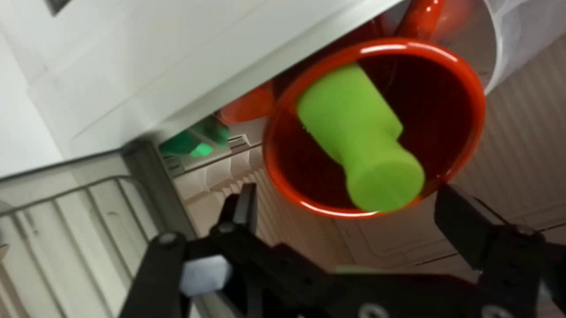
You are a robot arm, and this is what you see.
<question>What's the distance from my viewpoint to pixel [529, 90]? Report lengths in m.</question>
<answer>~0.306 m</answer>
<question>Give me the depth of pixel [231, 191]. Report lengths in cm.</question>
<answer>~25.8 cm</answer>
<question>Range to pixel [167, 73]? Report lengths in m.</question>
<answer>~0.121 m</answer>
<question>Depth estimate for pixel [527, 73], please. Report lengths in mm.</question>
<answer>~304 mm</answer>
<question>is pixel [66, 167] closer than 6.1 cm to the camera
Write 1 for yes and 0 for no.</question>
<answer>0</answer>
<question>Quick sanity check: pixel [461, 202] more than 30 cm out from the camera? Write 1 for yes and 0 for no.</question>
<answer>0</answer>
